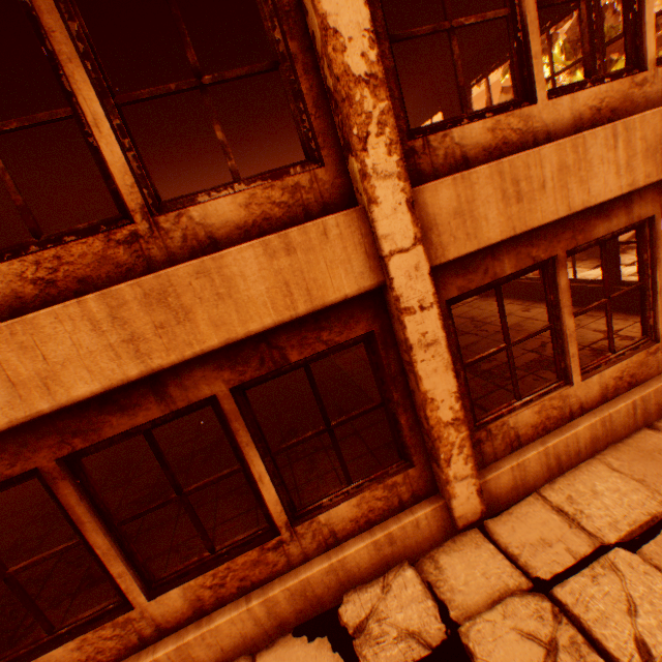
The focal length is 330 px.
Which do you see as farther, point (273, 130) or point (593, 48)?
point (273, 130)

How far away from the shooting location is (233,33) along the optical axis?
4.24 meters

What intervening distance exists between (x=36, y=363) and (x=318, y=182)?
2423 millimetres

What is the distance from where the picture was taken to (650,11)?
319 cm

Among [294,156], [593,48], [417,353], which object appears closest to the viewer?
[417,353]

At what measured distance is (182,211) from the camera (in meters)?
2.45

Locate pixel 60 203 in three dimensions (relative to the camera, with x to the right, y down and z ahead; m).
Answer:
(-5.34, -2.52, 6.54)

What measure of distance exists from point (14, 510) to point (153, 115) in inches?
301

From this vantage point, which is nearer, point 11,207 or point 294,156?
point 11,207

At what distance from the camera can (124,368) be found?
244cm

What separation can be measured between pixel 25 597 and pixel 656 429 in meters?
6.56

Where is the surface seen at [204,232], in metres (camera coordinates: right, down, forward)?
(-0.96, -0.75, 2.52)

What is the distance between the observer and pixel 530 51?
9.66 ft

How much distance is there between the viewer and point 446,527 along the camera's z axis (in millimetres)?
3592

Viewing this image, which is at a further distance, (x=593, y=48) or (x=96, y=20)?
(x=593, y=48)

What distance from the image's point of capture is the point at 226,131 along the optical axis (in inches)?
285

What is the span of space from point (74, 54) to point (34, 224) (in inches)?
44.5

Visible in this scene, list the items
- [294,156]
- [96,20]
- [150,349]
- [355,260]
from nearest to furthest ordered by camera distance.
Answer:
[150,349] < [355,260] < [96,20] < [294,156]

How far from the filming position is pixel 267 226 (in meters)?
2.63

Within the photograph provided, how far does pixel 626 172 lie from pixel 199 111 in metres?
6.38

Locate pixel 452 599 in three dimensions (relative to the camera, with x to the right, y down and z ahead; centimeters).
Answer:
(109, 241, 297)

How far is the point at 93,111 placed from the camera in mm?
2201

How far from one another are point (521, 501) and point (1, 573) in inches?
191
